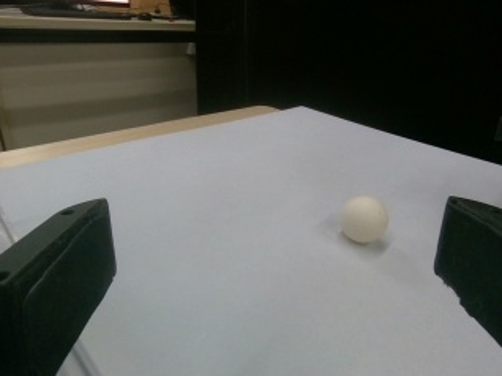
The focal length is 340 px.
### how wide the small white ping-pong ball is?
~3.6cm

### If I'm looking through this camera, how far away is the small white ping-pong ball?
~27.8cm

